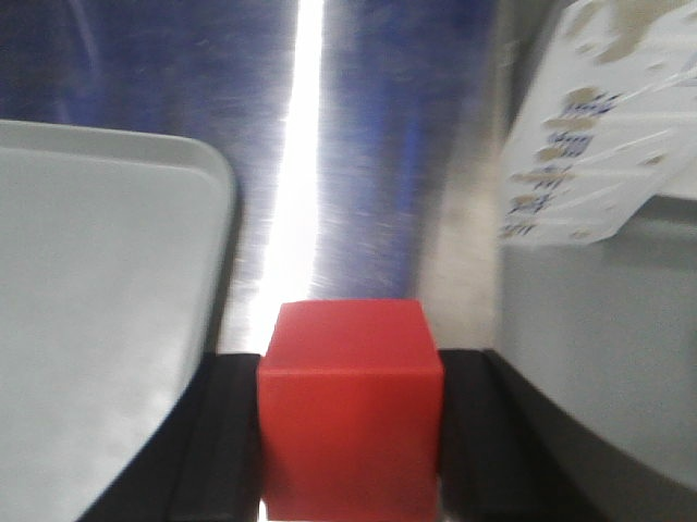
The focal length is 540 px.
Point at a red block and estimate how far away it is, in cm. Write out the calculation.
Location: (352, 370)
Edges: (259, 411), (440, 411)
Apparent span = 440 - 259 = 181 px
Real span: about 3.3 cm
Distance = focal length * real span / apparent span = 540 * 3.3 / 181 = 9.8 cm
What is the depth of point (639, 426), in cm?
97.2
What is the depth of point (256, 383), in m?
0.100
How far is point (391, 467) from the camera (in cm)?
10.3
